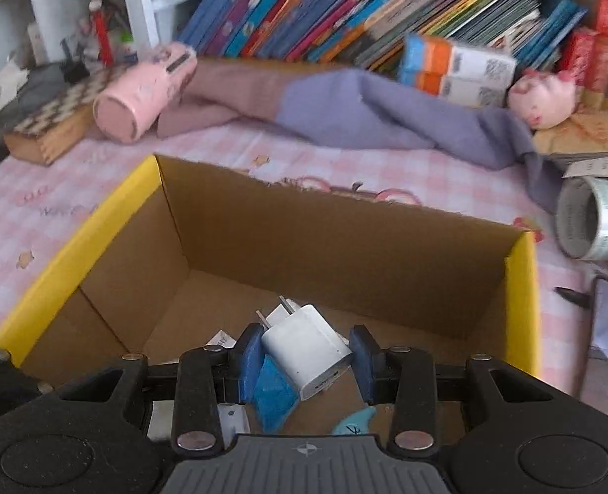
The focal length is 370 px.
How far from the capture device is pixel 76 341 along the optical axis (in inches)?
7.37

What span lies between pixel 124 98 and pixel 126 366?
0.421m

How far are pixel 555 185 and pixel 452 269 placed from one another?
0.260m

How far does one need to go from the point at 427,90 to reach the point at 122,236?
40.6 centimetres

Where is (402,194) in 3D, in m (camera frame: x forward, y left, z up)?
(0.371, -0.101, 0.054)

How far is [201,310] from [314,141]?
0.823ft

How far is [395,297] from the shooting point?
241 mm

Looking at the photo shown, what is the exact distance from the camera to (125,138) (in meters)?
0.448

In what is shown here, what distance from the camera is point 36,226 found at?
1.170 feet

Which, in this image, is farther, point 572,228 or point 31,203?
point 31,203

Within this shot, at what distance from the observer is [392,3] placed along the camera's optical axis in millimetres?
419

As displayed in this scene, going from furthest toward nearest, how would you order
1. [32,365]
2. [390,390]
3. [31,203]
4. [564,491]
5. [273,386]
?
[31,203]
[273,386]
[32,365]
[390,390]
[564,491]

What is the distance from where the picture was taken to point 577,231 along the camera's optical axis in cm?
30.3

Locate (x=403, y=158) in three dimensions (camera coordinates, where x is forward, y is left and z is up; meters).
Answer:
(0.414, -0.116, 0.103)

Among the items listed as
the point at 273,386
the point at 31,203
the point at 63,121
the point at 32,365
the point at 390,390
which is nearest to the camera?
the point at 390,390

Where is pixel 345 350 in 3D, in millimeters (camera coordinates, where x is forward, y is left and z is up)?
(127, -15, -36)

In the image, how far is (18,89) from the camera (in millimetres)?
496

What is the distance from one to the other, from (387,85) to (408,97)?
3.0 centimetres

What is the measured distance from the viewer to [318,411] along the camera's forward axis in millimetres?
227

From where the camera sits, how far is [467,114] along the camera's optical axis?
41.2 cm

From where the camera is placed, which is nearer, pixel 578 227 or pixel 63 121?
pixel 578 227

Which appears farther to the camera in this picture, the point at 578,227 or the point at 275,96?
the point at 275,96

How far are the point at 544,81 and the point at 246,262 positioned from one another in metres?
0.412
